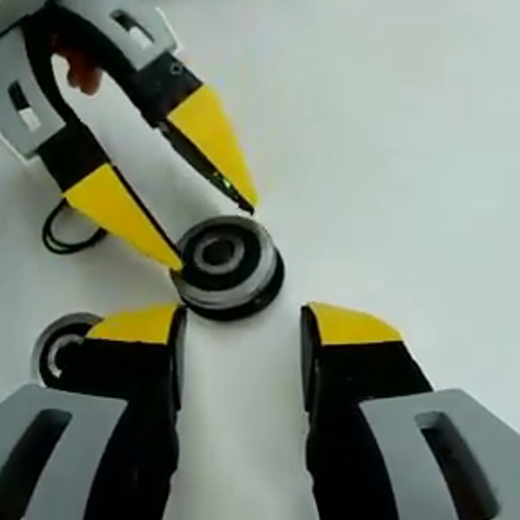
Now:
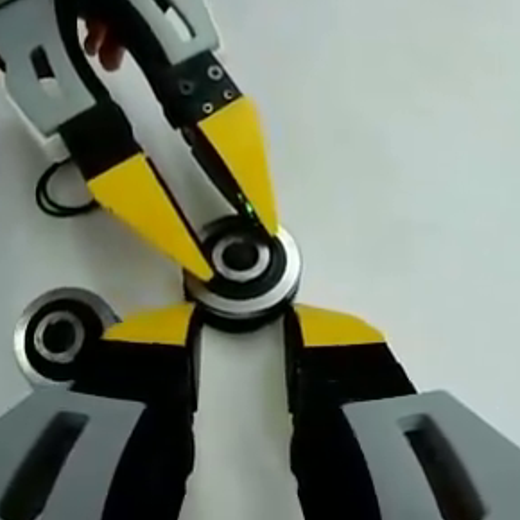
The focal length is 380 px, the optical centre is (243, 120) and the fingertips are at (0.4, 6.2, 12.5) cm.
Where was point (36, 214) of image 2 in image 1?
[44, 254]
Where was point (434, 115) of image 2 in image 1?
[410, 104]
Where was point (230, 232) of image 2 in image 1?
[210, 230]
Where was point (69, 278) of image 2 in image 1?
[76, 305]
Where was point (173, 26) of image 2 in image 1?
[134, 37]
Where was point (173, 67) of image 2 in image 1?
[138, 72]
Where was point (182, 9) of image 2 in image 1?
[139, 21]
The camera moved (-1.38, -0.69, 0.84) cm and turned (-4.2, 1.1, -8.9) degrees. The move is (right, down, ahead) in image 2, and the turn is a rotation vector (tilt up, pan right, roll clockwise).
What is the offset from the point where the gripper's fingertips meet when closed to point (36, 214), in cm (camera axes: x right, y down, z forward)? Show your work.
Same point in image 1: (44, 254)
Lens distortion: too large to triangulate
Estimated depth ≈ 16.6 cm
Right of the camera ≈ -10.3 cm
Down from the camera ≈ 4.7 cm
Offset = (right, down, depth) - fingertips = (-10.3, 4.7, 16.6) - (0.4, 6.2, 12.5) = (-10.7, -1.5, 4.1) cm
Between the fingers? no
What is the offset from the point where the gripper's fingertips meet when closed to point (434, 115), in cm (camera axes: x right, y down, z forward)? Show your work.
Same point in image 1: (410, 104)
Lens distortion: too large to triangulate
Estimated depth ≈ 20.6 cm
Right of the camera ≈ 11.4 cm
Down from the camera ≈ -0.3 cm
Offset = (right, down, depth) - fingertips = (11.4, -0.3, 20.6) - (0.4, 6.2, 12.5) = (11.0, -6.5, 8.1) cm
Between the fingers? no
